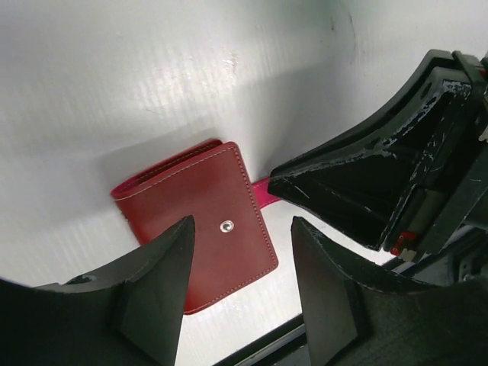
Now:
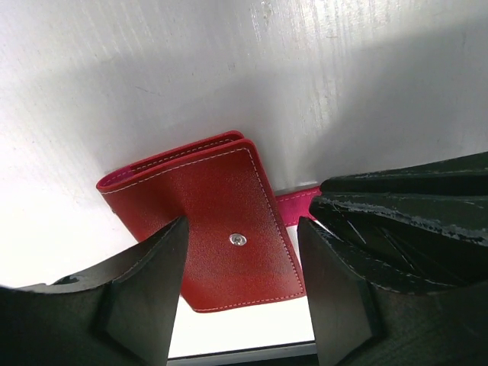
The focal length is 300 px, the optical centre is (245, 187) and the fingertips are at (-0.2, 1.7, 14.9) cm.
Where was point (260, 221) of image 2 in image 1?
[242, 207]
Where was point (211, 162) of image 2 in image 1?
[206, 162]
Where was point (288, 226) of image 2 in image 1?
[262, 208]
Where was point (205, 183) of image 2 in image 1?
[201, 180]
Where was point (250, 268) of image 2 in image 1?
[236, 251]
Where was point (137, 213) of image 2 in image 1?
[145, 216]
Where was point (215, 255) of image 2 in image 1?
[208, 244]
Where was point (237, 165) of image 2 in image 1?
[225, 161]
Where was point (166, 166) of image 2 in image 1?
[171, 170]
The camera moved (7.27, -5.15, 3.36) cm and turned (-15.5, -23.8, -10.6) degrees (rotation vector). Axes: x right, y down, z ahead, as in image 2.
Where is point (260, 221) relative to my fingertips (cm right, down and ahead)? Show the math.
Same point in image 1: (242, 207)
Lens distortion: small
Corrected for the turn = (242, 207) rotated by (15.5, 23.8, 10.6) degrees = (379, 134)
Parallax in x = 379 - 260 = 119 px
Pixels from centre = 379 - 245 = 134 px
Depth = (focal length * move right - pixels from centre * move ahead) / parallax = (300 * 7.27 - 134 * 3.36) / 119 = (2181 - 450.24) / 119 = 1730.76 / 119 = 14.5 cm
Right of the camera = (x - centre x) * depth / focal length = (260 - 245) * 14.5 / 300 = 0.7 cm
Down from the camera = (y - centre y) * depth / focal length = (221 - 187) * 14.5 / 300 = 1.6 cm
Offset = (right, down, depth) - fingertips = (0.7, 1.6, 14.5) - (-0.2, 1.7, 14.9) = (0.9, -0.1, -0.4) cm
Is that point where the fingertips would close? yes
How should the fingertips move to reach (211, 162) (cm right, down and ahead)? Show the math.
Same point in image 1: (206, 162)
Lens distortion: small
Corrected for the turn = (206, 162) rotated by (15.5, 23.8, 10.6) degrees = (349, 78)
Parallax in x = 349 - 211 = 138 px
Pixels from centre = 349 - 245 = 104 px
Depth = (focal length * move right - pixels from centre * move ahead) / parallax = (300 * 7.27 - 104 * 3.36) / 138 = (2181 - 349.44) / 138 = 1831.56 / 138 = 13.3 cm
Right of the camera = (x - centre x) * depth / focal length = (211 - 245) * 13.3 / 300 = -1.5 cm
Down from the camera = (y - centre y) * depth / focal length = (162 - 187) * 13.3 / 300 = -1.1 cm
Offset = (right, down, depth) - fingertips = (-1.5, -1.1, 13.3) - (-0.2, 1.7, 14.9) = (-1.3, -2.8, -1.6) cm
Is that point where the fingertips would close? no
